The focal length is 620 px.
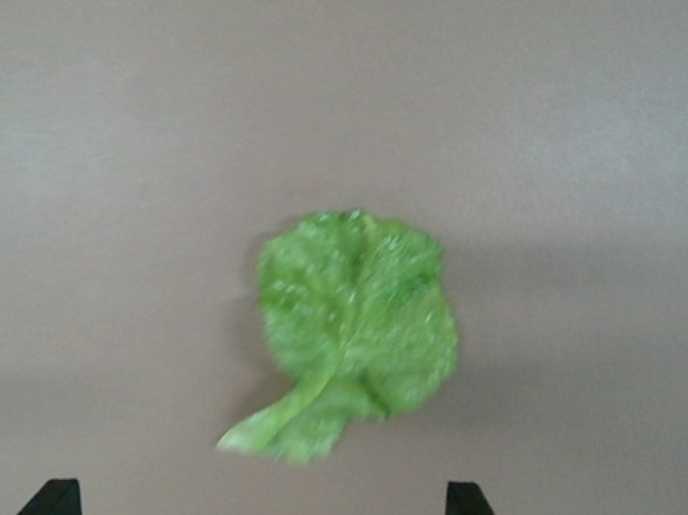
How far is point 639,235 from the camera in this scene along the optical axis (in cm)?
38.7

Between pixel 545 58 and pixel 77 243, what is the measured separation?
11.37 inches

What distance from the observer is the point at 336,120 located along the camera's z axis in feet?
1.169

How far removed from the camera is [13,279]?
0.339 m

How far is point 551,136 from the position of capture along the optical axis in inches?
14.73

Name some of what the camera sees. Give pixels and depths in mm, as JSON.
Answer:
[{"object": "leaf", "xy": [351, 332], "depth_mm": 353}]

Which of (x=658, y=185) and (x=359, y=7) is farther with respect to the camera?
(x=658, y=185)

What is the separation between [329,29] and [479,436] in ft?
0.846

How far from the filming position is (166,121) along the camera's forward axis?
34.3 cm

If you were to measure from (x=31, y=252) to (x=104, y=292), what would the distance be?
1.83 inches

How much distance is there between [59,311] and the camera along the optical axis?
344 millimetres

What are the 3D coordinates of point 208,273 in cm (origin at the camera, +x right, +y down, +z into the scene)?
(-7.9, 0.9, 35.4)

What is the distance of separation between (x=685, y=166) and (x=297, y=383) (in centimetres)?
26.7

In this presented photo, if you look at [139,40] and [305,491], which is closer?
[139,40]

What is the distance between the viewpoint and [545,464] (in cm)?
39.3

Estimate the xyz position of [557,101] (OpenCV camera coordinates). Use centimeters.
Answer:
(12.4, -9.1, 37.3)

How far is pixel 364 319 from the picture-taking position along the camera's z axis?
35.4 cm
